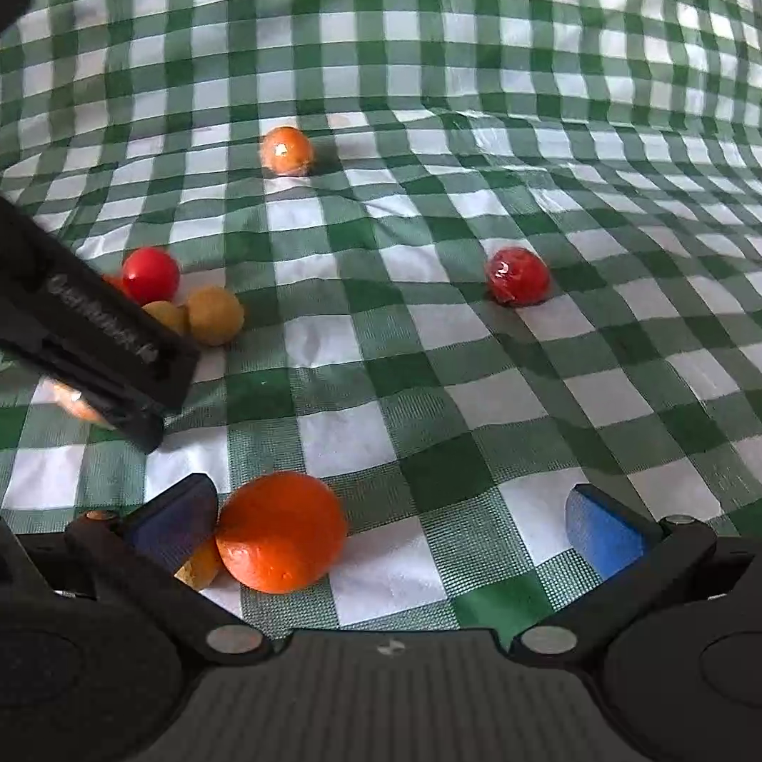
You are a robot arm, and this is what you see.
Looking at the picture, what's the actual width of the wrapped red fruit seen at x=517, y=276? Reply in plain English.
Side to side, the width of the wrapped red fruit seen at x=517, y=276 is about 3.3 centimetres.

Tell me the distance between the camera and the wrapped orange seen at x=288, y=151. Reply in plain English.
Along the camera's viewing axis, the wrapped orange seen at x=288, y=151 is 35.6 centimetres out.

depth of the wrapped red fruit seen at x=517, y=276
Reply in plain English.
The wrapped red fruit seen at x=517, y=276 is at a depth of 26.0 centimetres.

